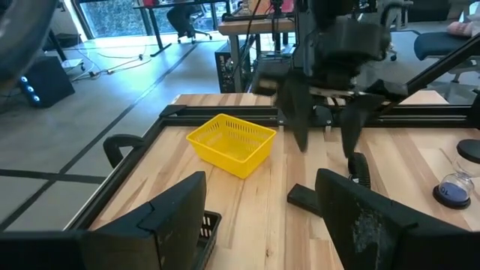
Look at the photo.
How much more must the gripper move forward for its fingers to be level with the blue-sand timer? About 22.0cm
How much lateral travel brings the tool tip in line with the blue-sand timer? Right: 31.0cm
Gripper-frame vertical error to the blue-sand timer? Down: 14.7cm
